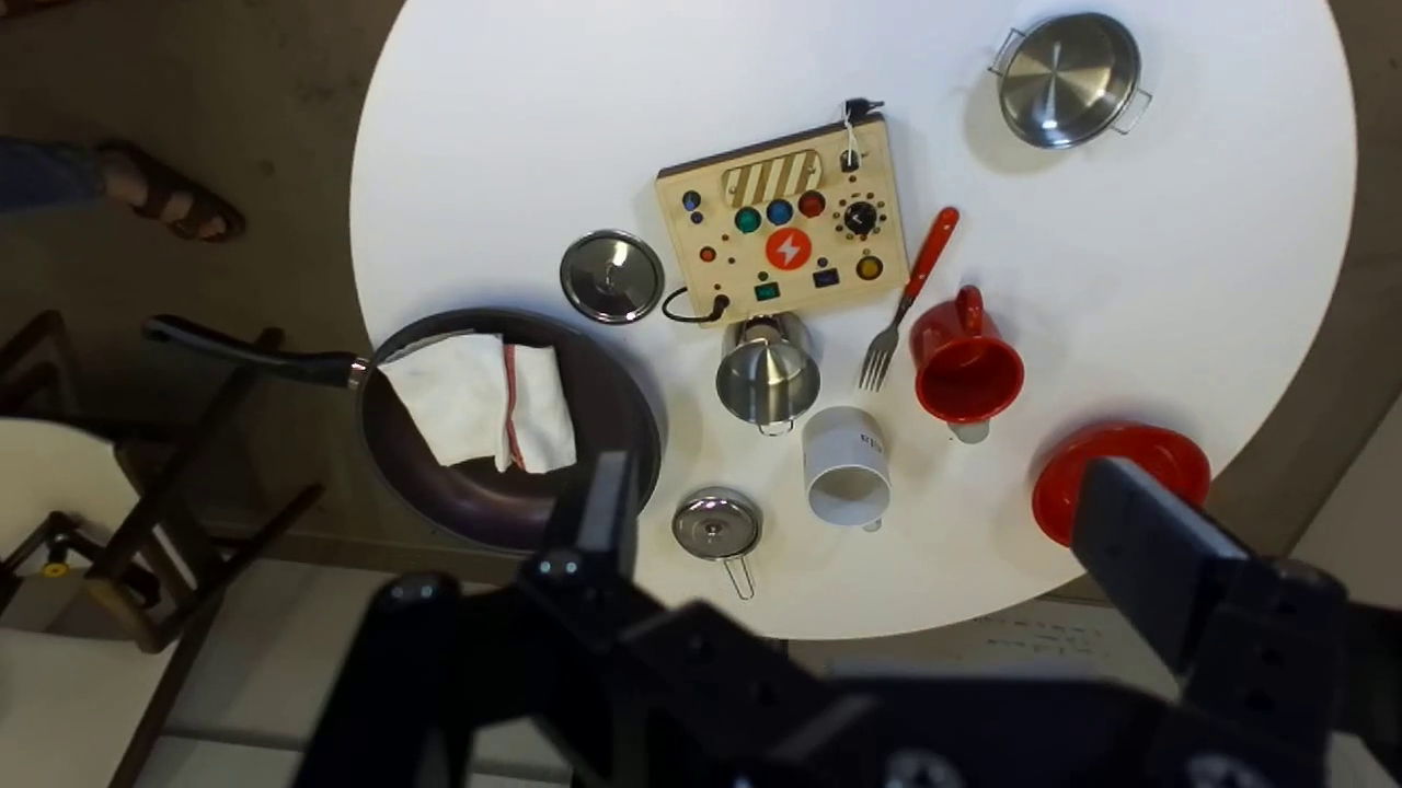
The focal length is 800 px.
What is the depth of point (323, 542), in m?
2.11
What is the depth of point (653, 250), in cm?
74.7
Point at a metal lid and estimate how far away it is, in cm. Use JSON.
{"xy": [610, 269], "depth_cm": 76.0}
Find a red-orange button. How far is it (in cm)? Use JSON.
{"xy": [785, 247], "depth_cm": 69.3}
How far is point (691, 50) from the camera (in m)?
0.65
